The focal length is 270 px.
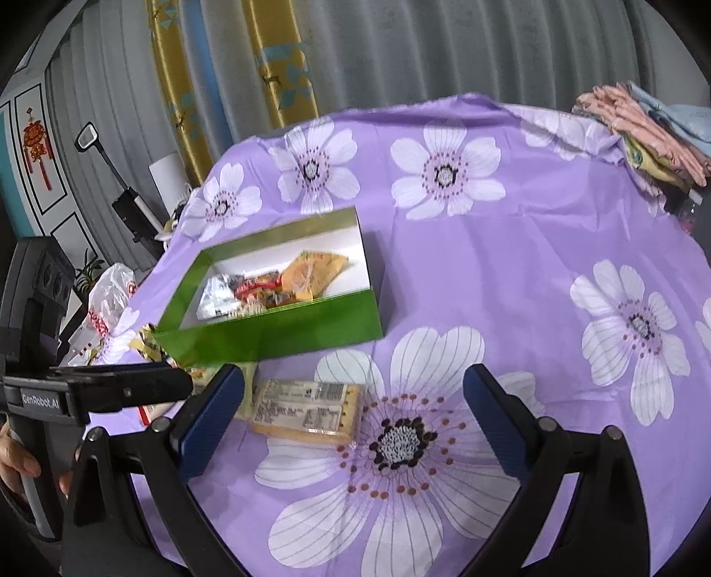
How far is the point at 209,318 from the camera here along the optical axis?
1.186ft

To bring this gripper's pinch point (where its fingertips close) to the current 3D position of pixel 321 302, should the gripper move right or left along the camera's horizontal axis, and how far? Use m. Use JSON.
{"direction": "left", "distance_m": 0.033}

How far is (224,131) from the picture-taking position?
897 millimetres

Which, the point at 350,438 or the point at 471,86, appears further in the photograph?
the point at 471,86

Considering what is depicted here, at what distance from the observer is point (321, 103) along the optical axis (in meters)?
0.860

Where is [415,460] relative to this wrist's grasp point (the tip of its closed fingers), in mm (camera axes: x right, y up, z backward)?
(44, -95, -48)

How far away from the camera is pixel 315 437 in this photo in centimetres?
20.1

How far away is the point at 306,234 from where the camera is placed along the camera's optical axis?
0.407m

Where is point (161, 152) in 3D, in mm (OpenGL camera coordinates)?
(-1018, 717, -1003)

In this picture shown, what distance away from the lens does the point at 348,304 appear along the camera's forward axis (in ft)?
0.806

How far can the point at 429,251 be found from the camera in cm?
37.8

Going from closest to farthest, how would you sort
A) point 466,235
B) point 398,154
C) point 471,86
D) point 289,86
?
point 466,235 → point 398,154 → point 471,86 → point 289,86

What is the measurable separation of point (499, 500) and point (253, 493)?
0.639ft

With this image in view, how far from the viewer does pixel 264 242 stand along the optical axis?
0.407 metres

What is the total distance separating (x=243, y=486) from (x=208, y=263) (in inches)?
13.93

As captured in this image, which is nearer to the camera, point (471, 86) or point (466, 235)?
point (466, 235)

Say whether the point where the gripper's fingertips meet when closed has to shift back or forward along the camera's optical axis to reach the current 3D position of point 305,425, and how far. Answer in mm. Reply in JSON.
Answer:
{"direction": "forward", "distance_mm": 74}

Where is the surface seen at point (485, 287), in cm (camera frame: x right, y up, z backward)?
(15.3, 0.3, -30.0)

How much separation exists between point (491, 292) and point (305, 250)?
0.280 m

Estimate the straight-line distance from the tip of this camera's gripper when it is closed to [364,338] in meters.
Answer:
0.150

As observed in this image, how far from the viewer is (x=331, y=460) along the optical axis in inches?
7.47

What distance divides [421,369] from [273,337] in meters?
0.149

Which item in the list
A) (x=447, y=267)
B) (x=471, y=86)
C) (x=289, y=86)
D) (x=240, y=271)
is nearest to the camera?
(x=447, y=267)

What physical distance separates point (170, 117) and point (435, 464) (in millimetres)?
1541

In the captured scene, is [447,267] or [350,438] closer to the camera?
[350,438]

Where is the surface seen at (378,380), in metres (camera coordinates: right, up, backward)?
(0.020, -0.084, -0.243)

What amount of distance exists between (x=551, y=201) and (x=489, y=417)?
0.462 m
